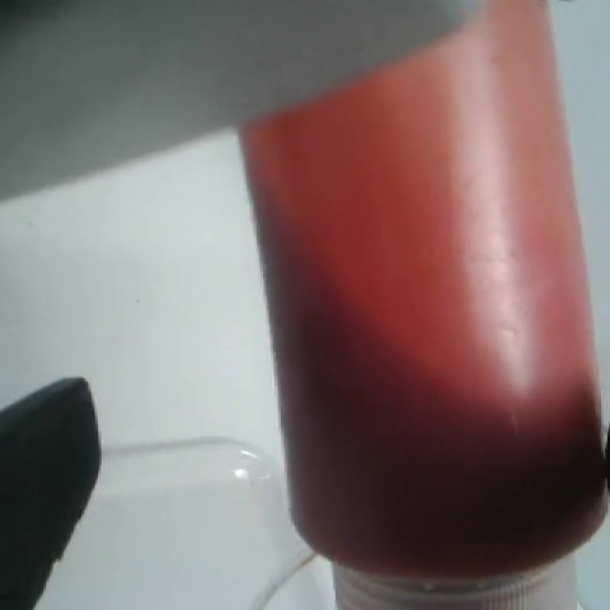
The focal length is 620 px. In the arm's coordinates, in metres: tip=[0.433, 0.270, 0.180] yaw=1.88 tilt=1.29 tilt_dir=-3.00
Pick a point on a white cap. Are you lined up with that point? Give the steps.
White cap: pixel (445, 590)
Going straight down, the gripper lands at: (350, 456)
Error right in the picture ≈ 0.010 m
Error up in the picture ≈ -0.026 m
Picture right, in the arm's axes = (cos(yaw), sin(yaw)) = (cos(1.88), sin(1.88)) = (-0.304, 0.953)
Picture up, in the arm's axes = (-sin(yaw), cos(yaw)) = (-0.953, -0.304)
Move = error right · picture right + error up · picture up = 0.010 · (-0.304, 0.953) + (-0.026) · (-0.953, -0.304) = (0.022, 0.017) m
New position = tip + move = (0.433, 0.270) + (0.022, 0.017) = (0.455, 0.287) m
Length of the move = √(0.022² + 0.017²) = 0.028 m
Lined up (within 0.02 m)? 0.028 ≥ 0.02, so no
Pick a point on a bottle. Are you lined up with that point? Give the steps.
Bottle: pixel (426, 318)
Going straight down, the gripper lands at: (350, 456)
Error right in the picture ≈ -0.012 m (measured parallel to the ground, though from here the point appears right of the landing spot)
Error up in the picture ≈ -0.004 m
Picture right, in the arm's axes = (cos(yaw), sin(yaw)) = (cos(1.88), sin(1.88)) = (-0.304, 0.953)
Picture up, in the arm's axes = (-sin(yaw), cos(yaw)) = (-0.953, -0.304)
Move = error right · picture right + error up · picture up = -0.012 · (-0.304, 0.953) + (-0.004) · (-0.953, -0.304) = (0.007, -0.010) m
New position = tip + move = (0.433, 0.270) + (0.007, -0.010) = (0.440, 0.260) m
Length of the move = √(0.007² + (-0.010)²) = 0.012 m
Lined up (within 0.02 m)? 0.012 < 0.02, so yes
